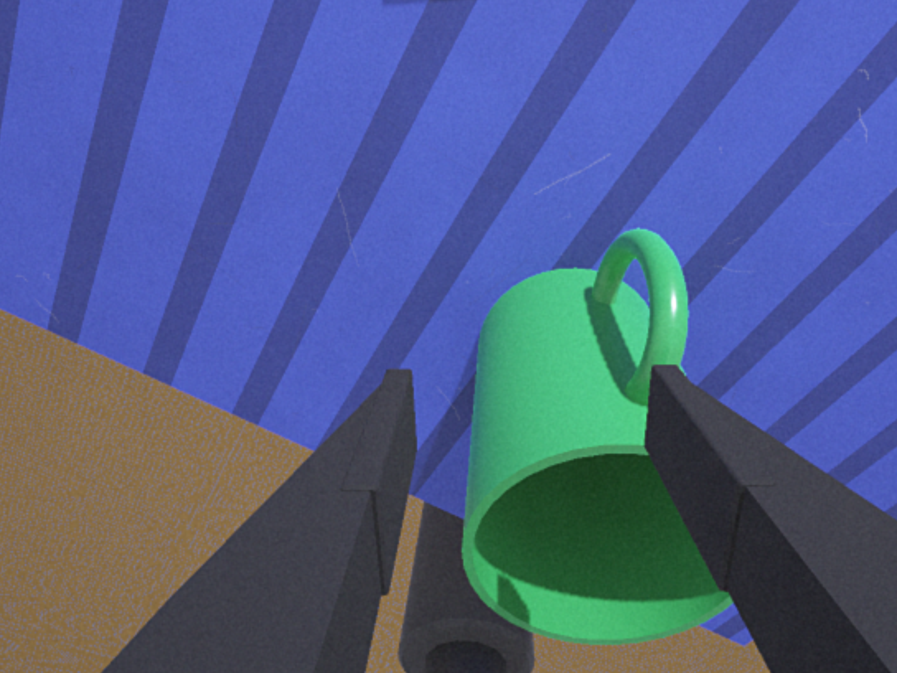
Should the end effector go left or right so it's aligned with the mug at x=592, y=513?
right
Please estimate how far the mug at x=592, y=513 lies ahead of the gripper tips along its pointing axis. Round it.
approx. 7 centimeters
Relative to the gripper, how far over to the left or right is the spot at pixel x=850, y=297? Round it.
right 15 centimeters
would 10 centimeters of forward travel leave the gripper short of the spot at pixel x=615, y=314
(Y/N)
N
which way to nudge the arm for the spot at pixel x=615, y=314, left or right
right
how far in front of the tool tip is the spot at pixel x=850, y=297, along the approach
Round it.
approx. 12 centimeters
